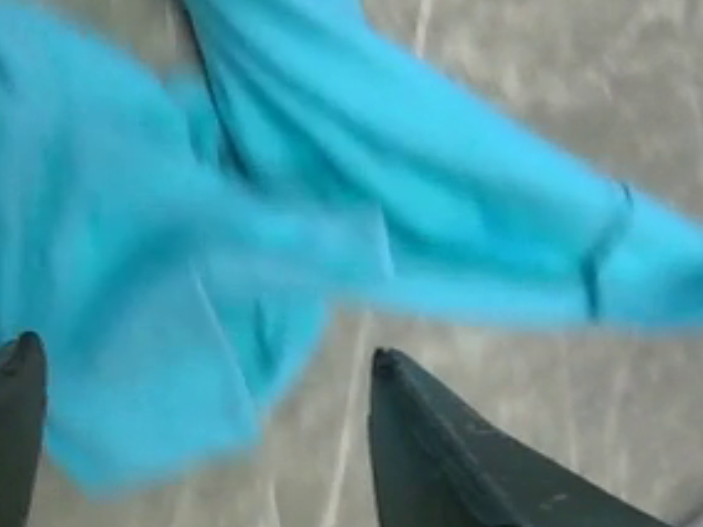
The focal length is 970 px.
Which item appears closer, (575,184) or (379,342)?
(575,184)

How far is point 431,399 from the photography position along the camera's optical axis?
121 millimetres

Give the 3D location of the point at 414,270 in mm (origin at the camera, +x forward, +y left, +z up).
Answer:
(353, -22, -3)

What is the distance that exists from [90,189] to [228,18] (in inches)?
2.90

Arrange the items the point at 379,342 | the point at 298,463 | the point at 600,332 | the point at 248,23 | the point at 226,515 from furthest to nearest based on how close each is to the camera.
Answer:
the point at 600,332 → the point at 379,342 → the point at 298,463 → the point at 226,515 → the point at 248,23

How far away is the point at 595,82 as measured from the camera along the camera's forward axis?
533mm

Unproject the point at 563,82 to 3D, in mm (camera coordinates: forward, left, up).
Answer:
(512, -107, 93)

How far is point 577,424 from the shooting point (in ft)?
1.81

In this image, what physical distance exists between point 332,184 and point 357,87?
0.126 ft

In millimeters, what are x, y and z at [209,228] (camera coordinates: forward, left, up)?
(287, 43, 10)

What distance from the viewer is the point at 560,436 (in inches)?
21.21

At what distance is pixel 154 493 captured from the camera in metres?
0.35

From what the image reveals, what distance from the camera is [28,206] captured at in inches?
10.94

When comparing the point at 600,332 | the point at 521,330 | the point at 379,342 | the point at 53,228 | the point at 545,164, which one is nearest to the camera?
the point at 53,228

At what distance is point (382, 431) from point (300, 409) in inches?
10.25

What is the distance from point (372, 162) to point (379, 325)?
109mm

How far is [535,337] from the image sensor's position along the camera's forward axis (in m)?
0.51

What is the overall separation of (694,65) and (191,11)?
0.39 meters

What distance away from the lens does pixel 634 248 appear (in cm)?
36.9

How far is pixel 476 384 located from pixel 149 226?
0.24 m

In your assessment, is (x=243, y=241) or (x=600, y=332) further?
(x=600, y=332)

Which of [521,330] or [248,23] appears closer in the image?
[248,23]

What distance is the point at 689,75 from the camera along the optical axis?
60.5 centimetres
